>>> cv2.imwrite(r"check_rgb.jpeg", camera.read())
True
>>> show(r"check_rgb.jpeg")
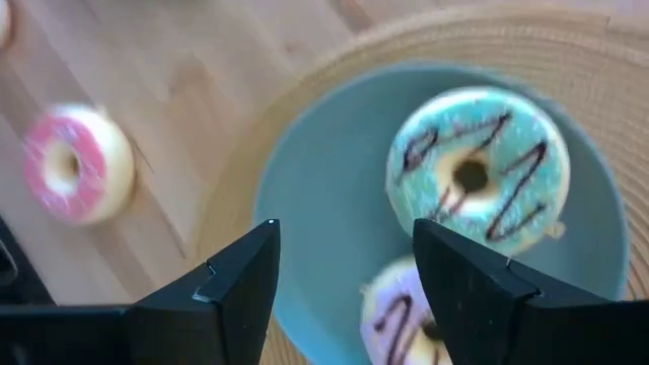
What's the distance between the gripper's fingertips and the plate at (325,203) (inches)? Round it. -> 3 in
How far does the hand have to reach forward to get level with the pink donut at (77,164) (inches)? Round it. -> 5 in
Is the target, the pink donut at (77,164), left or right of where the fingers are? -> left
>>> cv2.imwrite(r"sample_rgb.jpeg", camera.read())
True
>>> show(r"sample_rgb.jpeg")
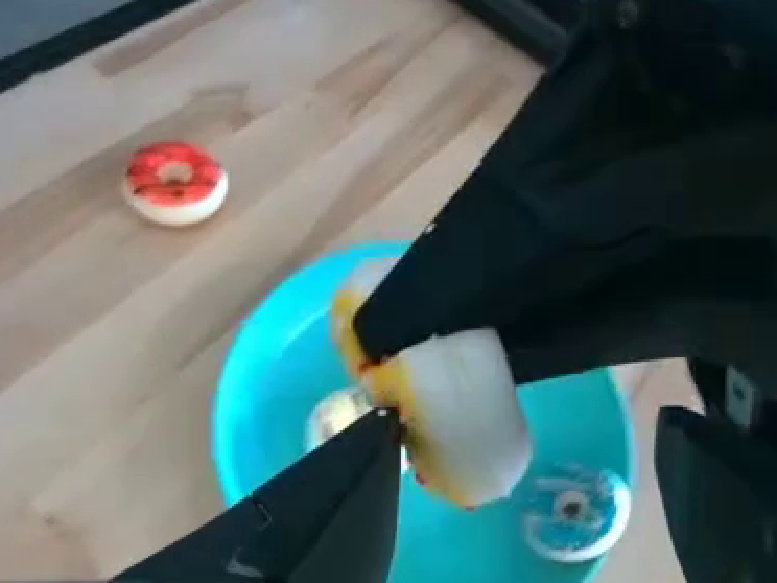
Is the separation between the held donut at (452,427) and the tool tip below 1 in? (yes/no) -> yes
